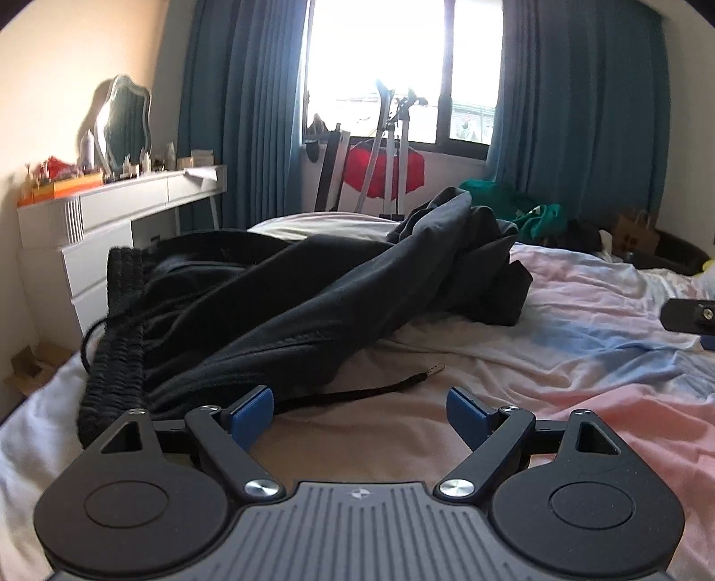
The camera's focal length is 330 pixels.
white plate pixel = Not in the image.
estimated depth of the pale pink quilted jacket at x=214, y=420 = Not in this picture.
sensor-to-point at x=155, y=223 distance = 5.6ft.
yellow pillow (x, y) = Not in frame.
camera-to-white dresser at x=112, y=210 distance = 3.1ft.
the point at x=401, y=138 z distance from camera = 4.0ft.
